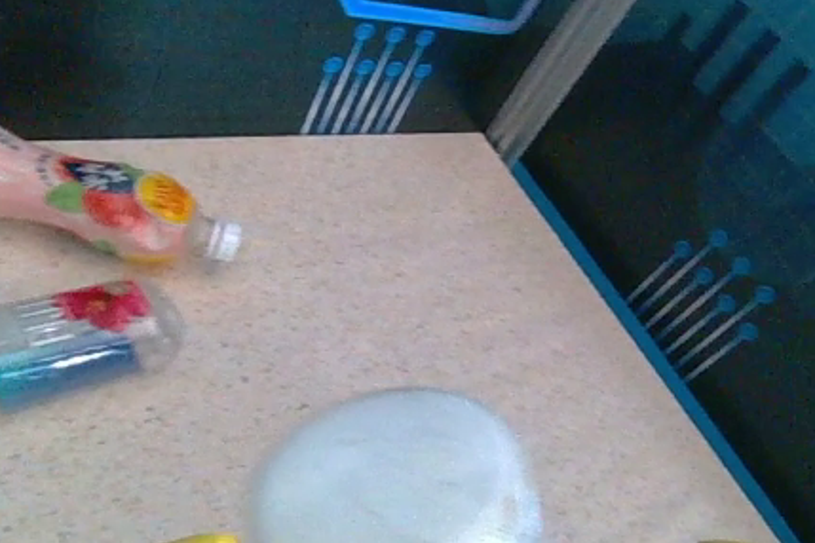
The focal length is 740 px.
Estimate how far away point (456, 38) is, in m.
0.75
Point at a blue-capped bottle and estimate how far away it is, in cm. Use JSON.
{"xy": [38, 350], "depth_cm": 42.5}
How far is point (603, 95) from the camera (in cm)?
82.7
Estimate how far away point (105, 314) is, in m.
0.46
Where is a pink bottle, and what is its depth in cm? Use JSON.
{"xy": [57, 188], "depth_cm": 49.5}
